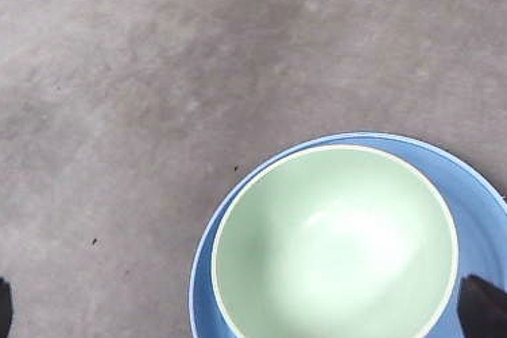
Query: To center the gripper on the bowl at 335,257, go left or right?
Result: right
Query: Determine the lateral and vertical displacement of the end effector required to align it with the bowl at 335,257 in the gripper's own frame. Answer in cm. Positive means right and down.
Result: 6.4, 13.3
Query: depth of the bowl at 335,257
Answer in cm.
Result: 38.9
